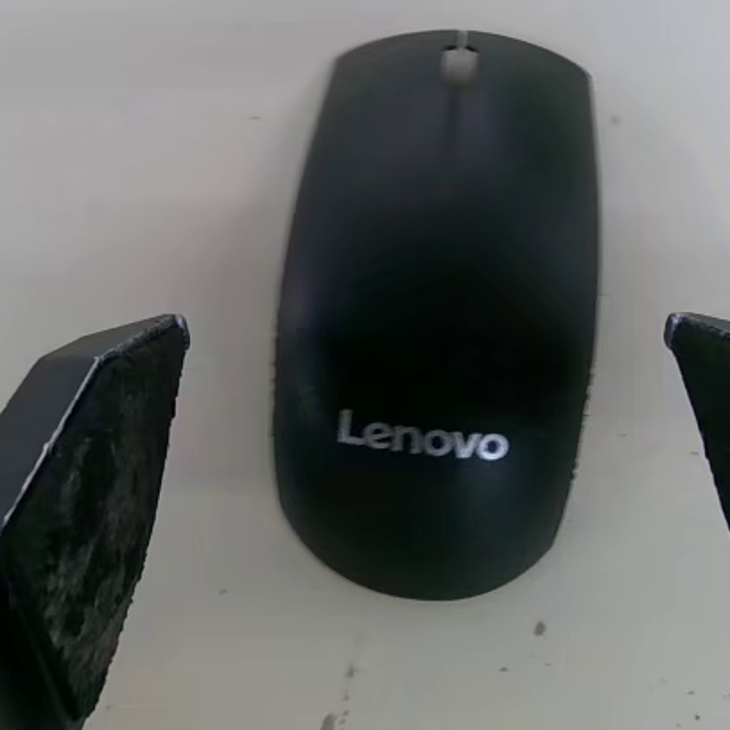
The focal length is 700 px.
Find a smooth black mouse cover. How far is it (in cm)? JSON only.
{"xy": [438, 309], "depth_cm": 11.3}
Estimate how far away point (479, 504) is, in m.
0.109
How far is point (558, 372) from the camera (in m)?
0.111
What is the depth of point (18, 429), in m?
0.063
